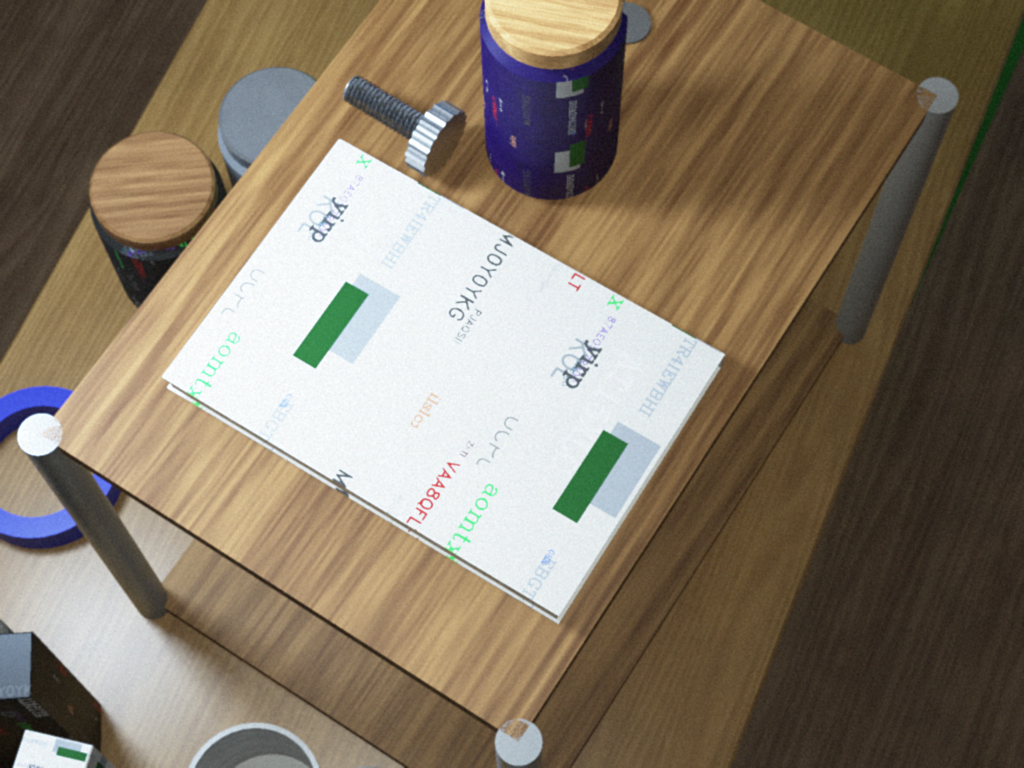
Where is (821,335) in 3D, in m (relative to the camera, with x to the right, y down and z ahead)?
(0.205, -0.032, 1.290)

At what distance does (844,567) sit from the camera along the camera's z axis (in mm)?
1867

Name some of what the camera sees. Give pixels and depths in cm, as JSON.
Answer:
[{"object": "bolt", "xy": [415, 126], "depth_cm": 98.8}]

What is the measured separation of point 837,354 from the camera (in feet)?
4.26

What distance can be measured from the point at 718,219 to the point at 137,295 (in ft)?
1.49

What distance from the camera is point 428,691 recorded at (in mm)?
1204

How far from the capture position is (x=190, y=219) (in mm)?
1203

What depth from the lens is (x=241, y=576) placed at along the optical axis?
123.3 cm

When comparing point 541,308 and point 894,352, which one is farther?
point 894,352

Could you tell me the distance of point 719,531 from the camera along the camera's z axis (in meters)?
1.24

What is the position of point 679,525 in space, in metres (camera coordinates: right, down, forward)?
(0.107, 0.090, 1.242)

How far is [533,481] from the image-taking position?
0.93 m

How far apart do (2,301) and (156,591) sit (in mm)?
864

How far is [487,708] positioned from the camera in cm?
90.1

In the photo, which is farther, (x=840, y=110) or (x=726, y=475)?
(x=726, y=475)

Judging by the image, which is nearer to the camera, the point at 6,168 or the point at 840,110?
the point at 840,110

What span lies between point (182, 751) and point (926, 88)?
59.6cm

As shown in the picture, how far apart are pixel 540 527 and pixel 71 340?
0.51 m
